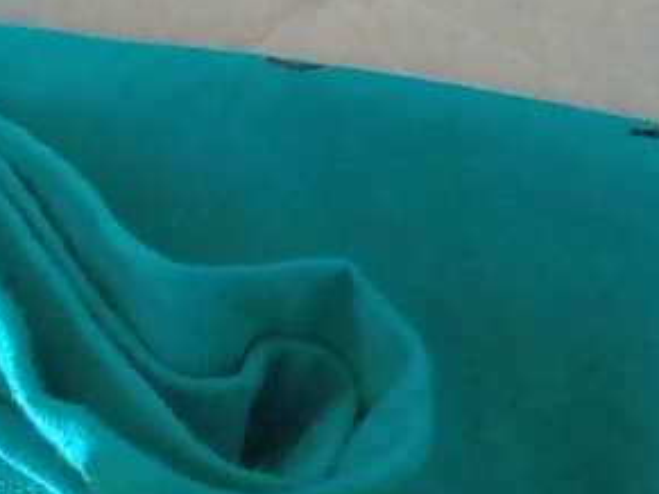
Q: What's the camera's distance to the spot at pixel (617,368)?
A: Approximately 149 millimetres.
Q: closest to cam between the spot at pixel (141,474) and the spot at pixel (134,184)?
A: The spot at pixel (141,474) is the nearer one.
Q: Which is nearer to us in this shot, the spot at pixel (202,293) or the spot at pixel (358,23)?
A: Closer: the spot at pixel (202,293)
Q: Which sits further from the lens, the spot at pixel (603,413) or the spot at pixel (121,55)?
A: That would be the spot at pixel (121,55).
